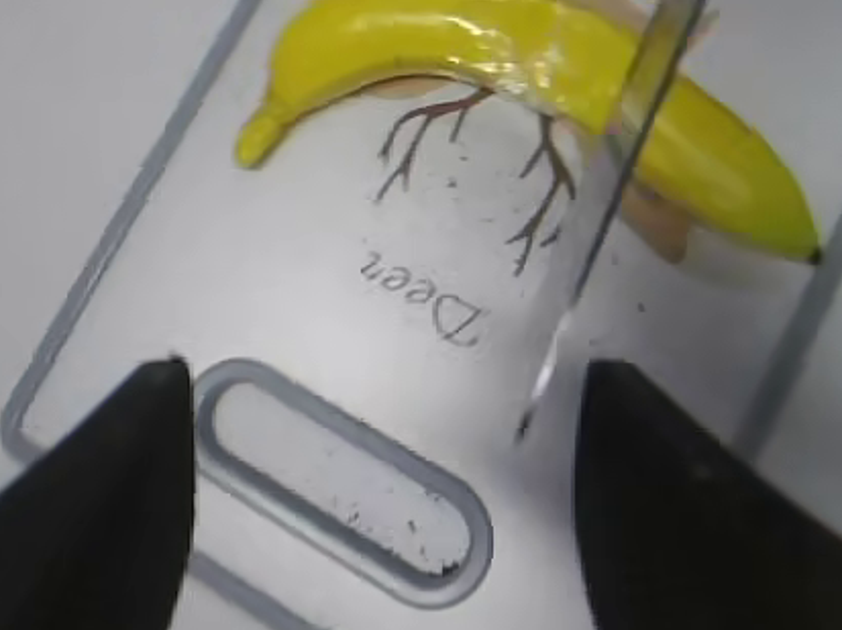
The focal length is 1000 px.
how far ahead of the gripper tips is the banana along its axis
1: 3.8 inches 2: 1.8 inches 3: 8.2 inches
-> 3
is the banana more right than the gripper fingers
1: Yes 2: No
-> 1
